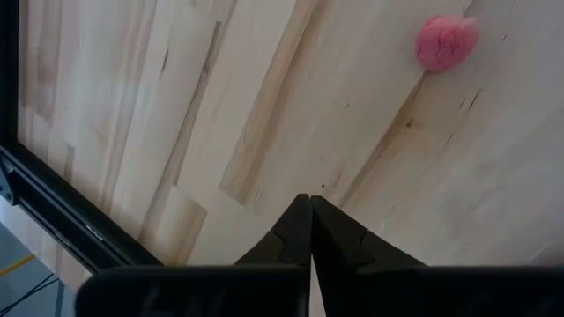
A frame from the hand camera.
Need the farther of the spot at pixel (41, 121) and the spot at pixel (322, 25) from the camera. -> the spot at pixel (41, 121)
Measure how far the spot at pixel (289, 245) and the spot at pixel (156, 216) are from each other. -> 10.7 inches
From this vantage point, how far off is the spot at pixel (340, 229)? -> 3.0 inches
is the camera less than 2 inches away from the spot at pixel (289, 245) -> no
How far does the spot at pixel (81, 232) lie from the point of view of this shot? -> 13.3 inches
Depth estimate for the spot at pixel (156, 216), please. -> 11.8 inches
